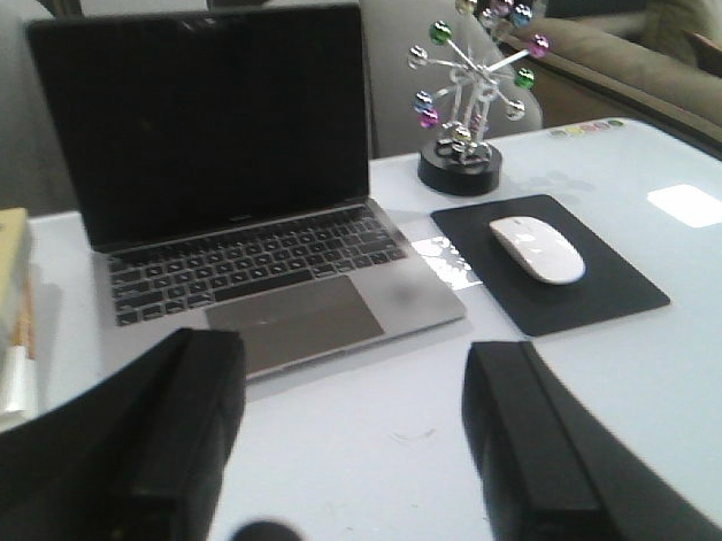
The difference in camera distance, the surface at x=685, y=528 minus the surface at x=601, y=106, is -52 in.
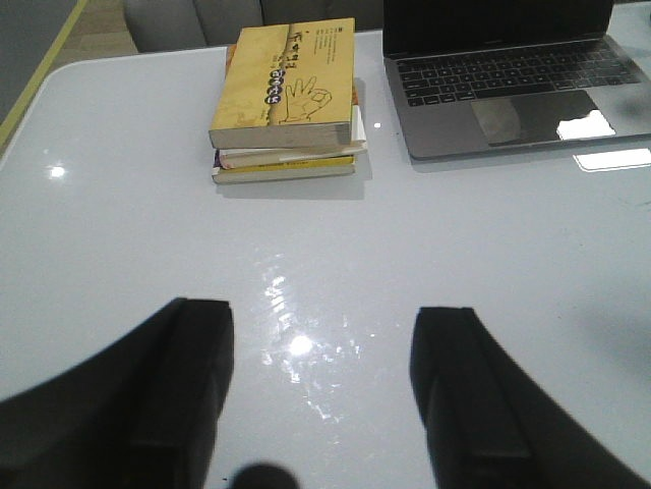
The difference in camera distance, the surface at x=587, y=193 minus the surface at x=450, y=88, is -5 in.
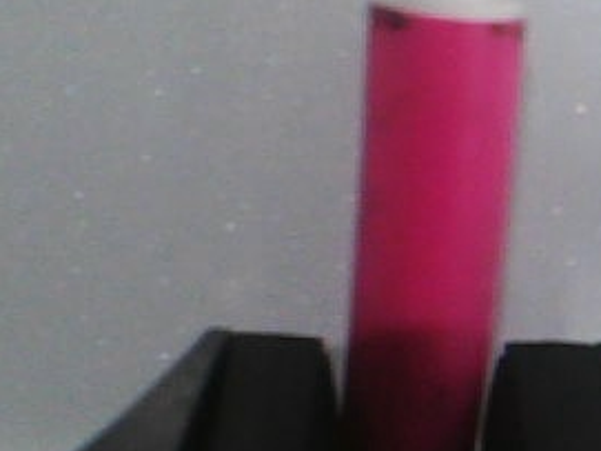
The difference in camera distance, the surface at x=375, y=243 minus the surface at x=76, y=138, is -2 in.
